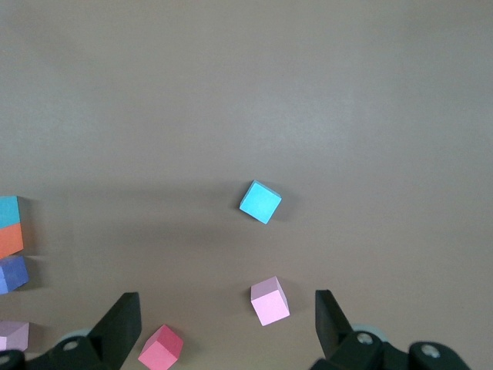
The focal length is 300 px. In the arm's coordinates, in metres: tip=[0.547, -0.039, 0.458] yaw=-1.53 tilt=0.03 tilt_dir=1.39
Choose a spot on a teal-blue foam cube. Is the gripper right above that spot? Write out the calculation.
Teal-blue foam cube: pixel (260, 200)
Going straight down, the gripper lands at: (247, 194)
Gap right in the image ≈ 0.026 m
Gap up in the image ≈ -0.012 m
Image right, in the arm's axes = (cos(yaw), sin(yaw)) = (cos(-1.53), sin(-1.53)) = (0.041, -0.999)
Image up, in the arm's axes = (-sin(yaw), cos(yaw)) = (0.999, 0.041)
Move = gap right * image right + gap up * image up = 0.026 * (0.041, -0.999) + (-0.012) * (0.999, 0.041) = (-0.011, -0.026) m
Goal = tip + move = (0.547, -0.039) + (-0.011, -0.026) = (0.536, -0.065) m
Length of the move = sqrt((-0.011)^2 + (-0.026)^2) = 0.028 m
Lined up (within 0.02 m)? 0.028 >= 0.02, so no
